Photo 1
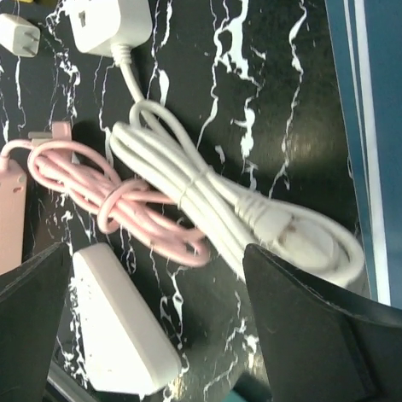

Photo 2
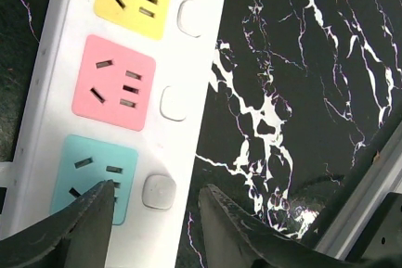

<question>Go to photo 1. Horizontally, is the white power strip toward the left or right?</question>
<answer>Left</answer>
